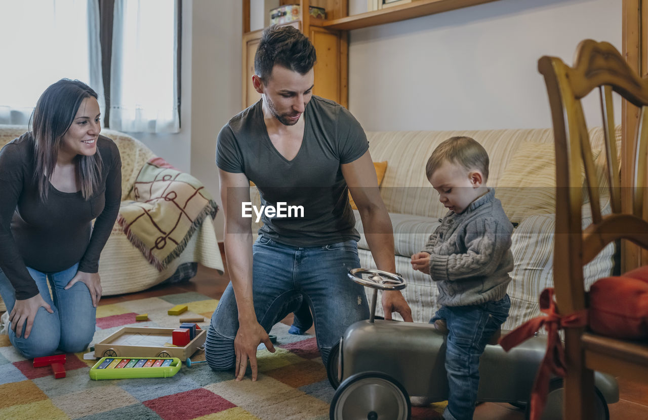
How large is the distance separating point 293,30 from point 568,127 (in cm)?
100

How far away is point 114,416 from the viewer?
4.69 feet

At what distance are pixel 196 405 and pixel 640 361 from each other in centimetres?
113

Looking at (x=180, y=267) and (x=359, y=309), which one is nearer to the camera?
(x=359, y=309)

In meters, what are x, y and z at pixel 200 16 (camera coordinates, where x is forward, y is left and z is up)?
(4.26, 0.93, 1.45)

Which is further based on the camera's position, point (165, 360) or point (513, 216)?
point (513, 216)

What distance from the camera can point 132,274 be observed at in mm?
2871

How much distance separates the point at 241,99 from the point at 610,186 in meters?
3.92

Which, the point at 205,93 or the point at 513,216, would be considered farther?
the point at 205,93

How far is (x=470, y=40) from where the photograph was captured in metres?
3.36

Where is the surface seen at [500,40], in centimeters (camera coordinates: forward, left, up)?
(321, -100, 96)

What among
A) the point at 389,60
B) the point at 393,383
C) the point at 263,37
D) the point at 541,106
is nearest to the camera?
the point at 393,383

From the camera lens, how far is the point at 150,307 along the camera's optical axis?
2.60 meters

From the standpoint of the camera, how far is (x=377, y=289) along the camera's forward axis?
1.28 metres

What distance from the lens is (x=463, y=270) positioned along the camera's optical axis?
129cm

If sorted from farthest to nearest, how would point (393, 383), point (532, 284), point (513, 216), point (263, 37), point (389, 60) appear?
1. point (389, 60)
2. point (513, 216)
3. point (532, 284)
4. point (263, 37)
5. point (393, 383)

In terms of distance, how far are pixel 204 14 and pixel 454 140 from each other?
3.43 meters

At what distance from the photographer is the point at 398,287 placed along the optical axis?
1272mm

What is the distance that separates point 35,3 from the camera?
357cm

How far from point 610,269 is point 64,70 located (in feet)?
11.2

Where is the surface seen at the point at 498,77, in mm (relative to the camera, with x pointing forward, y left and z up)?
(3232, -998, 757)

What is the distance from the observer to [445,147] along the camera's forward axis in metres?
1.36

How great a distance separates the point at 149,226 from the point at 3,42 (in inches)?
63.2
